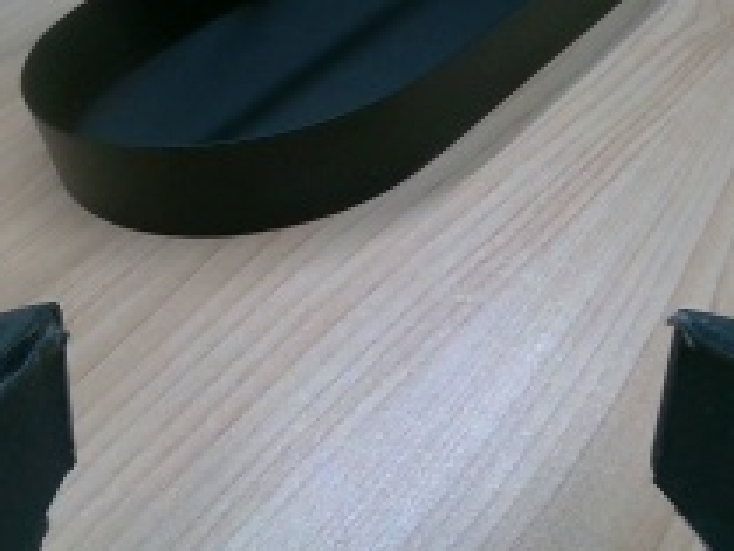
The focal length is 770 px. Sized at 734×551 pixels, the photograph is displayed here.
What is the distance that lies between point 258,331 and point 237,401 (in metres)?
0.02

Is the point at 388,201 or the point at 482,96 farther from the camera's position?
the point at 482,96

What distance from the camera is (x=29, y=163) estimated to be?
266 mm

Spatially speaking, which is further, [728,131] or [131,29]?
[131,29]

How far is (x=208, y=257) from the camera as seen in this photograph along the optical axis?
0.21 m

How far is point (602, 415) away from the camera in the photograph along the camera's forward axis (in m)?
0.16

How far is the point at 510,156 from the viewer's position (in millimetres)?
235

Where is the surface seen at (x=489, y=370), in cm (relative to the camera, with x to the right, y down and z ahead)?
(2.7, 2.1, 17.5)

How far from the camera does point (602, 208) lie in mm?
212

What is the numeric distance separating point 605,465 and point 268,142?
115 mm

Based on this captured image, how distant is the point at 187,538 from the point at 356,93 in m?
0.17

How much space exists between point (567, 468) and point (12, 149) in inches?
8.93

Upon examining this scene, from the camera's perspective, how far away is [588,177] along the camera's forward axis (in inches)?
8.77

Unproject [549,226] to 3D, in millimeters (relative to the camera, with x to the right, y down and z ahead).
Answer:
(48, -13, 209)

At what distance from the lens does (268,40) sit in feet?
1.02

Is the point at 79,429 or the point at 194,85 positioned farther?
the point at 194,85

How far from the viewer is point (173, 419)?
17.3 centimetres
